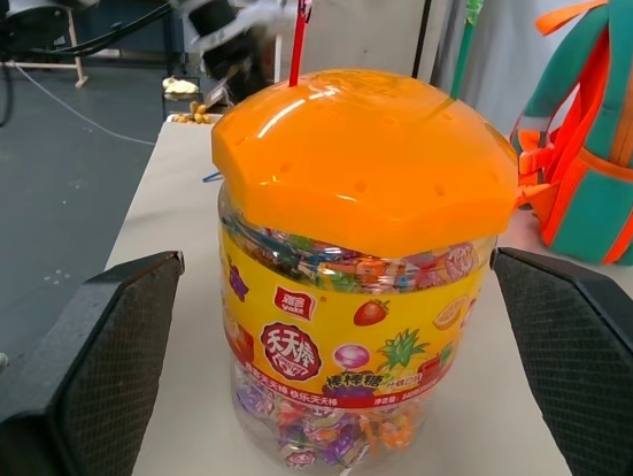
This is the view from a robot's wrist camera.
distance from camera to the jar @ (355,288) (m): 0.160
distant one of the spot at pixel (423,215), the spot at pixel (626,56): spot at pixel (626,56)
depth of the spot at pixel (309,314) (m): 0.169
the spot at pixel (36,347) depth value (m): 0.063
nearest to cam (the spot at pixel (180,259)|the spot at pixel (254,179)): spot at pixel (180,259)
the spot at pixel (303,432) z distance from camera (m): 0.221
Euclidean distance the jar @ (355,288) to the spot at pixel (626,56) (m): 0.351
